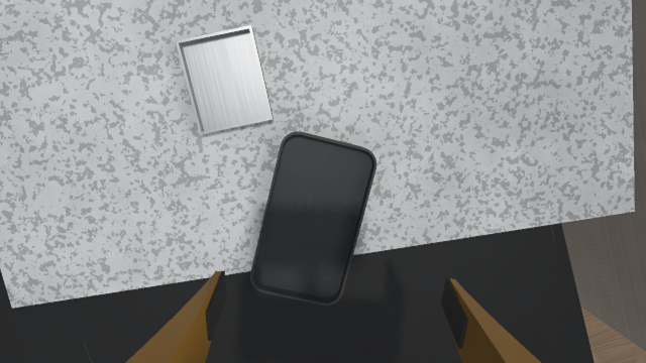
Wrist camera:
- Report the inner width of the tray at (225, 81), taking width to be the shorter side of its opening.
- 5 cm
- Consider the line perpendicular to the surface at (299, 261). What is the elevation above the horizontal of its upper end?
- 90°
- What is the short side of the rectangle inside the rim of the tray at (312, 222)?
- 7 cm
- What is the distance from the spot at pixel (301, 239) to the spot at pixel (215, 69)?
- 14 cm
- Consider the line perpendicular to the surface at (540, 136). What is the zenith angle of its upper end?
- 0°
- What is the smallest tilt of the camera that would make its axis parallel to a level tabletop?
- 80°
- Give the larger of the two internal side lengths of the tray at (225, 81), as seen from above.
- 6 cm
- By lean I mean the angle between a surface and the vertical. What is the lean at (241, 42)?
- 90°
